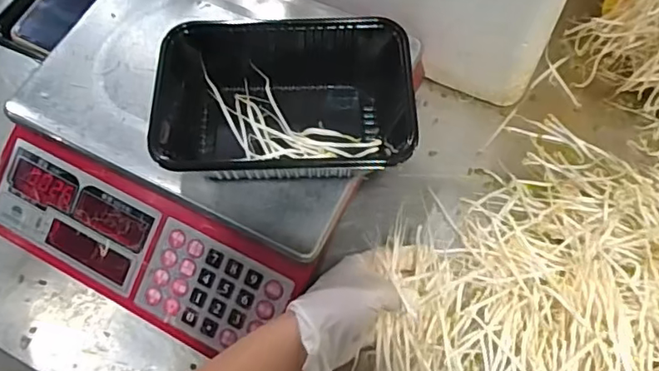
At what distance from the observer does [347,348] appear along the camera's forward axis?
410mm

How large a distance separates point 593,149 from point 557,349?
19.9 cm

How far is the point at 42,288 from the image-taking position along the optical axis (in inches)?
20.75

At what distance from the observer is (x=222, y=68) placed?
0.45 meters

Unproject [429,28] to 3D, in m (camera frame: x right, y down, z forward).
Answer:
(0.095, -0.148, 0.525)

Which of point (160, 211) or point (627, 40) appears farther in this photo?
point (627, 40)

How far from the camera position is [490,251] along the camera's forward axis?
0.50 metres

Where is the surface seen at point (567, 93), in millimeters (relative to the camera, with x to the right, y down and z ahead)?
(244, -95, 577)

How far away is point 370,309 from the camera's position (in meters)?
0.41

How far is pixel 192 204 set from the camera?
0.43 meters

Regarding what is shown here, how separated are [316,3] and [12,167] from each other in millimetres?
315

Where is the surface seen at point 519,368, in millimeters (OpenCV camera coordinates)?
(149, 142, 461)

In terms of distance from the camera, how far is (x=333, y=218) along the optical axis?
432 mm

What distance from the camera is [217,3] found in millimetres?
511

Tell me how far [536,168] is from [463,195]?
0.07 meters

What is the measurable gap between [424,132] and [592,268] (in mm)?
192

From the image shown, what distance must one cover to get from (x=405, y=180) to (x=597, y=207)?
0.562 ft

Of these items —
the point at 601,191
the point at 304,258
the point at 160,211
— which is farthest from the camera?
the point at 601,191

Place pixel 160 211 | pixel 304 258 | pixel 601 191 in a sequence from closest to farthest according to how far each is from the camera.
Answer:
pixel 304 258
pixel 160 211
pixel 601 191

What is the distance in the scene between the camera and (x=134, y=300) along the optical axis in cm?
47.7

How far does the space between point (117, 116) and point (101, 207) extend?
0.257ft

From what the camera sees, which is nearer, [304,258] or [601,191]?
[304,258]
